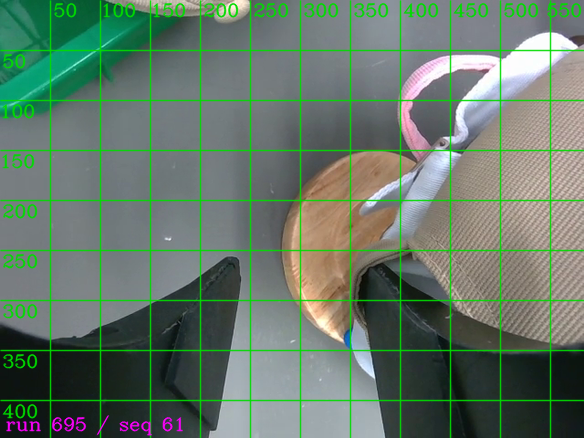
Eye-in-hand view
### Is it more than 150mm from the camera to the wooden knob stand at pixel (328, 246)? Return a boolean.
True

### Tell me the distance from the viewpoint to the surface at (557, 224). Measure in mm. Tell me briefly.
Close to 92mm.

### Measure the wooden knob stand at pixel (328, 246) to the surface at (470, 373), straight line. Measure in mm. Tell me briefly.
I'd say 202mm.

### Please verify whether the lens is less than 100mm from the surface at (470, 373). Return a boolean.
True

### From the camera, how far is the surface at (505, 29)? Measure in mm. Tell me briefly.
355mm, roughly.

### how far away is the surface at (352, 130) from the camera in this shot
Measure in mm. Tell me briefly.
The surface at (352, 130) sits about 290mm away.

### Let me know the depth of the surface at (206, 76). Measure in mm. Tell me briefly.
248mm or so.

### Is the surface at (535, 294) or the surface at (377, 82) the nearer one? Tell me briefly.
The closer one is the surface at (535, 294).

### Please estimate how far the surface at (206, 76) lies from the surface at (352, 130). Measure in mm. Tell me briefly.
About 119mm.

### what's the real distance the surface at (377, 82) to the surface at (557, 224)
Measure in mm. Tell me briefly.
About 237mm apart.

